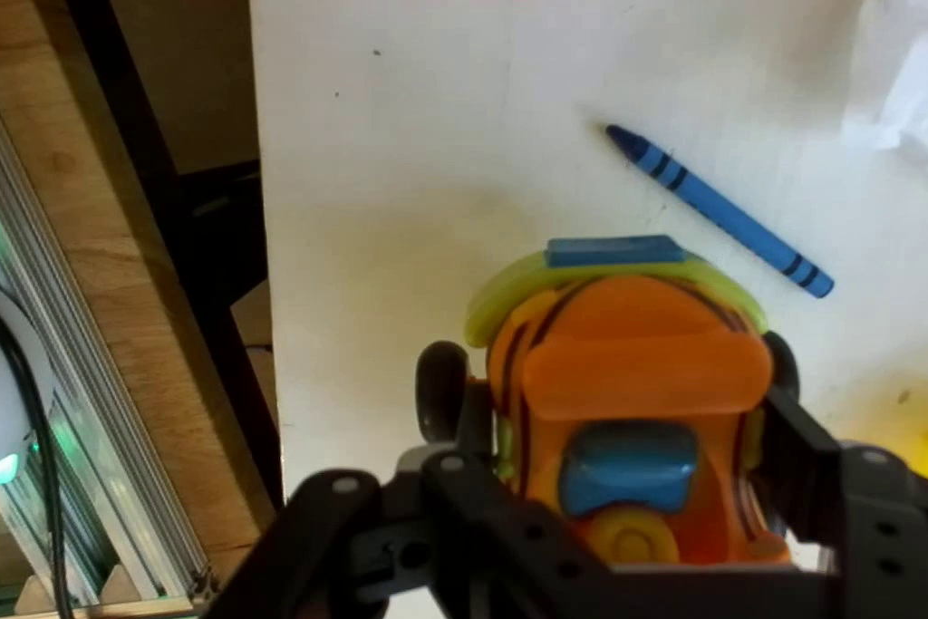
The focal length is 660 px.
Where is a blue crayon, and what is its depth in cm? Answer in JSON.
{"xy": [725, 214], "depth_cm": 19.8}
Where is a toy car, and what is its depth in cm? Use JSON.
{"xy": [643, 380], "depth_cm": 13.8}
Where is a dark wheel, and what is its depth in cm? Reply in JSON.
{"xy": [442, 391], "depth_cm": 16.7}
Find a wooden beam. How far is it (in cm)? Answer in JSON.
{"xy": [68, 180], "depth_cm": 40.5}
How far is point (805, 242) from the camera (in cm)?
20.4
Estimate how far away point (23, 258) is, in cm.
39.6
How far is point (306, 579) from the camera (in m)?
0.092
